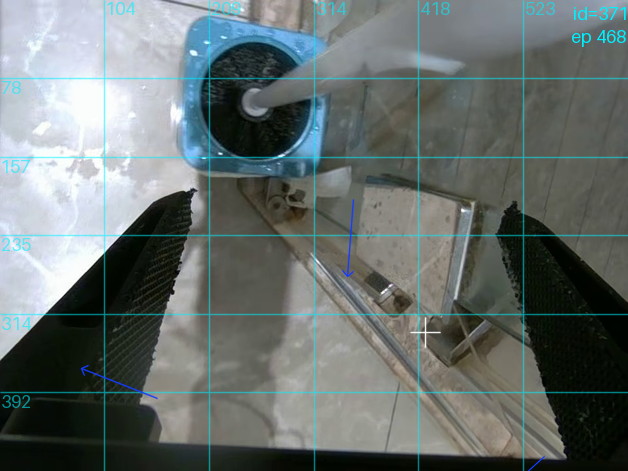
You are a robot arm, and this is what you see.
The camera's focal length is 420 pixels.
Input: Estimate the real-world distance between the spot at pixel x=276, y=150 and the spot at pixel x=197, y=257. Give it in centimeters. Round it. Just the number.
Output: 22
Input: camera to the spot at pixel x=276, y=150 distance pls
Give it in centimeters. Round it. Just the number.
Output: 30
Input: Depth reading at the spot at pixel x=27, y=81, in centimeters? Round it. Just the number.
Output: 38
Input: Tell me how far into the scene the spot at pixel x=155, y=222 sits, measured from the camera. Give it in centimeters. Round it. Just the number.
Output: 10
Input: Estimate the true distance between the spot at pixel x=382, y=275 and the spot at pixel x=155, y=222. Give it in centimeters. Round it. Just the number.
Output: 16
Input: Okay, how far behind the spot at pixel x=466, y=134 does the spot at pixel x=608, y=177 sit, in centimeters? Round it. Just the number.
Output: 10
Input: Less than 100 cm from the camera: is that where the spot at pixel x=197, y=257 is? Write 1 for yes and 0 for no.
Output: 1
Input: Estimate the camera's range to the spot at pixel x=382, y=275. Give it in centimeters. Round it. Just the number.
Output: 24
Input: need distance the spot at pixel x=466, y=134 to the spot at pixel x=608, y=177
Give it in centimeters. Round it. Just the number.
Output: 28
